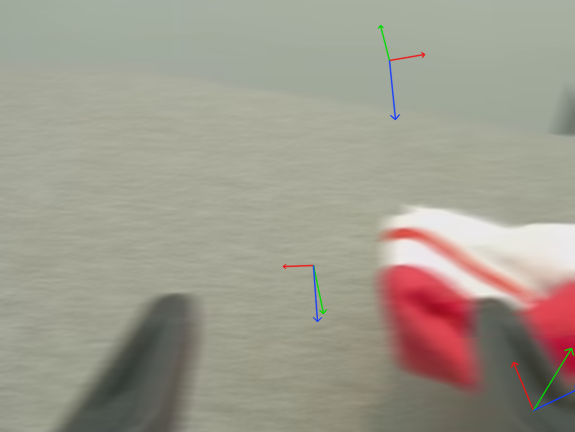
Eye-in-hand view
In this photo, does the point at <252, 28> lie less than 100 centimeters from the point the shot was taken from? Yes.
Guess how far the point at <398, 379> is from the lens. 22.5 centimeters.
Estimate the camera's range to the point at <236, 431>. 20.5 centimeters.
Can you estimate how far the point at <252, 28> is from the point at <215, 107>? 34.5 centimeters.
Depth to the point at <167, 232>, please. 28.9 centimeters.
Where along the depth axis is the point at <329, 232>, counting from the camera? 29.6 centimeters.
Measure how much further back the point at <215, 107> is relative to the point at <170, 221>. 11.7 centimeters.
